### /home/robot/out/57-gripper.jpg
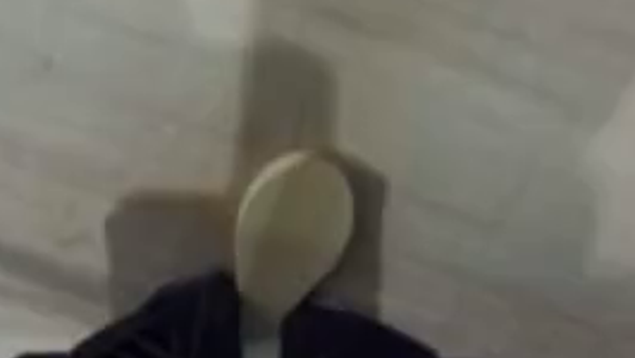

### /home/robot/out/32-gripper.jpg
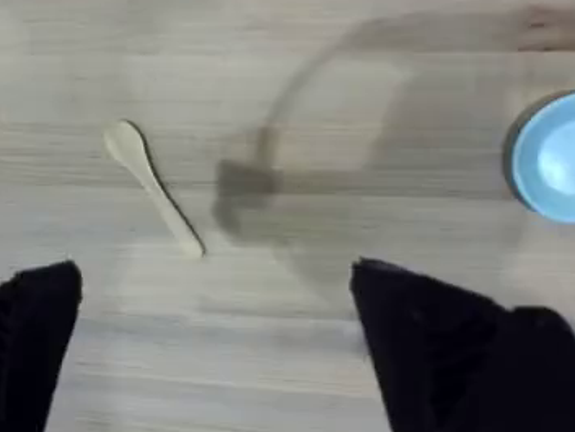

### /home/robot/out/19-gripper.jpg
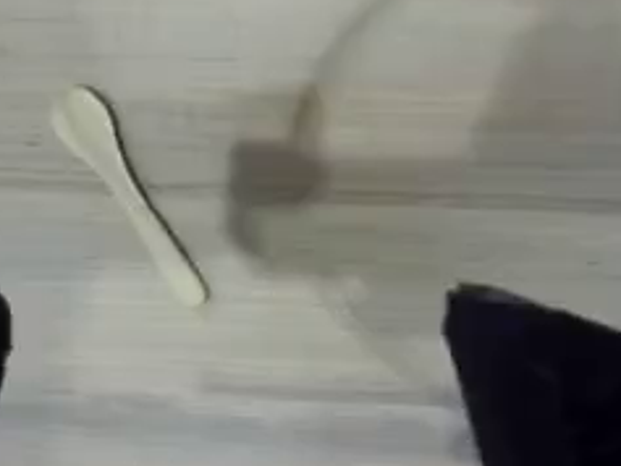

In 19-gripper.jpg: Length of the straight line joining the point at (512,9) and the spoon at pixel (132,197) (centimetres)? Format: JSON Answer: {"value_cm": 17.6}
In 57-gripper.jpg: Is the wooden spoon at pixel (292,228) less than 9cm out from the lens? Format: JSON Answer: {"value": false}
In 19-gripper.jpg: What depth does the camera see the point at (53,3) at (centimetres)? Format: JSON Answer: {"value_cm": 40.6}
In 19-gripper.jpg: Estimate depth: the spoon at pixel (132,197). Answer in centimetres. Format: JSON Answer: {"value_cm": 41.5}
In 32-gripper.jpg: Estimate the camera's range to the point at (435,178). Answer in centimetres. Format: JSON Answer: {"value_cm": 40.5}
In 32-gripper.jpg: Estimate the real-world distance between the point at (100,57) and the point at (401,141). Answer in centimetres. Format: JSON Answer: {"value_cm": 20.9}
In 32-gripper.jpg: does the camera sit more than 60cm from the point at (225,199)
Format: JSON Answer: {"value": false}
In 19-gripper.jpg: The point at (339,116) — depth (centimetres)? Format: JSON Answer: {"value_cm": 40.7}
